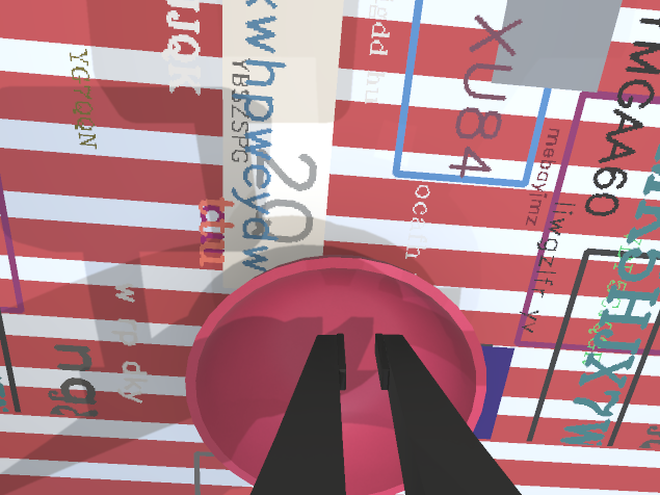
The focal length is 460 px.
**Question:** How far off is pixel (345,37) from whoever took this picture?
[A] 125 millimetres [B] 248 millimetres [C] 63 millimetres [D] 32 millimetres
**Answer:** A

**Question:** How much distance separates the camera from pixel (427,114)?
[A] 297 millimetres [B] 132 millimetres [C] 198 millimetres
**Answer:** B

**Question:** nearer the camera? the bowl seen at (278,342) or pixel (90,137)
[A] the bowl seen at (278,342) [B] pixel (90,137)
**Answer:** B

